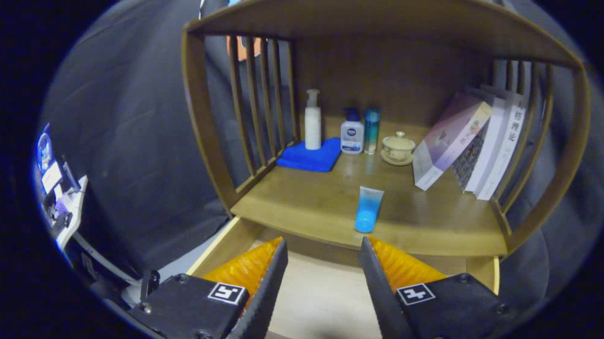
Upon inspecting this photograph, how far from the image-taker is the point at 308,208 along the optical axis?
1.162 feet

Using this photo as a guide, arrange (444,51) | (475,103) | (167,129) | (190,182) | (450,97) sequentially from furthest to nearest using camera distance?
(190,182), (167,129), (450,97), (444,51), (475,103)

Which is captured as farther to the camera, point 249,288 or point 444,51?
point 444,51

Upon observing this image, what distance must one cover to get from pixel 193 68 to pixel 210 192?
113.7cm

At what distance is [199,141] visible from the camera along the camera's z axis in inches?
10.84

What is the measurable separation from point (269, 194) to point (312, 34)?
429 mm

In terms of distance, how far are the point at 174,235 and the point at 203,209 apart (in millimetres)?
325

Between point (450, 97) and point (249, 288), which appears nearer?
point (249, 288)

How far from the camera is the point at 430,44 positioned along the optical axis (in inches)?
11.24

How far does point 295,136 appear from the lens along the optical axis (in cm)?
57.6

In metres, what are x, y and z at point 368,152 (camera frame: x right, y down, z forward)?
(0.181, -0.054, 0.508)

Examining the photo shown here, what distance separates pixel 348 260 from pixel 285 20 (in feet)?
1.77

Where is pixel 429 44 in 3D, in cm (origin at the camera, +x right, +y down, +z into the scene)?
(28.5, -33.8, 28.6)

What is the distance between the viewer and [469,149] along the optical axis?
0.31 meters

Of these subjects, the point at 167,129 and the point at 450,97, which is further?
the point at 167,129

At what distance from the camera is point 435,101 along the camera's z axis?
37.0cm

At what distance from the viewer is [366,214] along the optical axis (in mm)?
279

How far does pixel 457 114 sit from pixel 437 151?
105mm

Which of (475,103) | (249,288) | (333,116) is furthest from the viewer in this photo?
(333,116)

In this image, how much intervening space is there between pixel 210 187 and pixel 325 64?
1.10 m

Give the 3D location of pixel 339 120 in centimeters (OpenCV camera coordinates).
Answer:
(10.2, -15.5, 51.8)

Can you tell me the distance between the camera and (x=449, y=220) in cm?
26.5

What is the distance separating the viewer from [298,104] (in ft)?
1.75
